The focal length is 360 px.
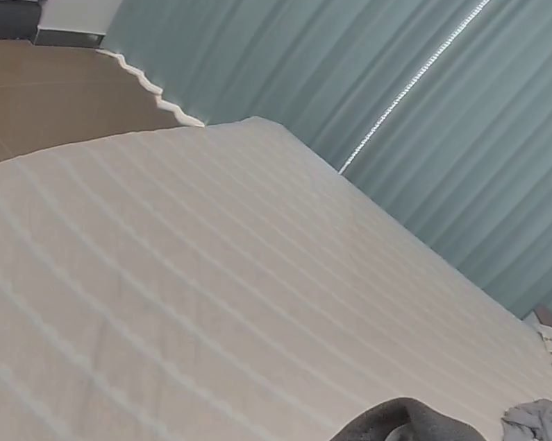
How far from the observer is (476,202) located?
61.37 inches

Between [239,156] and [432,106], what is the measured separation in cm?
97.0

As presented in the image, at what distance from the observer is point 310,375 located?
0.579 meters

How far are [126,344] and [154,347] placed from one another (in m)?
0.037

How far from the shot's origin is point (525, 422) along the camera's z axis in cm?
64.0

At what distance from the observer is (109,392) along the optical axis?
414 millimetres

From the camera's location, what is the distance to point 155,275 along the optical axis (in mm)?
595

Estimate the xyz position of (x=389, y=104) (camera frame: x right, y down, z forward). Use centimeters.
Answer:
(49.7, -55.4, 160.3)

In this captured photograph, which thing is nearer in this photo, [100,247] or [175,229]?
[100,247]

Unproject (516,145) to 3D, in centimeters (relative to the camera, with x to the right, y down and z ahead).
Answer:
(108.3, -38.2, 140.0)

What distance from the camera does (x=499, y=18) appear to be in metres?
1.277

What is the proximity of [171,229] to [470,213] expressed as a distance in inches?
56.59

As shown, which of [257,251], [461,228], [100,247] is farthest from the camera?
[461,228]

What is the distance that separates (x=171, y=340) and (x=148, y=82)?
6.409ft

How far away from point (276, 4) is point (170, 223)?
1.438 metres

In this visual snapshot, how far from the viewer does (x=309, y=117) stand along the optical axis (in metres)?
1.779

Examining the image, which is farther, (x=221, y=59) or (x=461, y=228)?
(x=221, y=59)

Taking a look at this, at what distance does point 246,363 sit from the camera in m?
0.543

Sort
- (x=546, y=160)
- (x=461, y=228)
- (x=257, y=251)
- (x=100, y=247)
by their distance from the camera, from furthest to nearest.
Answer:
(x=461, y=228) → (x=546, y=160) → (x=257, y=251) → (x=100, y=247)

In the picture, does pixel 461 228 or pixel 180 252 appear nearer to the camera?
pixel 180 252

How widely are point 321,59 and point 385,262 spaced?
1088 millimetres

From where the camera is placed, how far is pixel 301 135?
1824 millimetres

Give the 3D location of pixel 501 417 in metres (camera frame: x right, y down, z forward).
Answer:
(0.515, 0.498, 0.682)
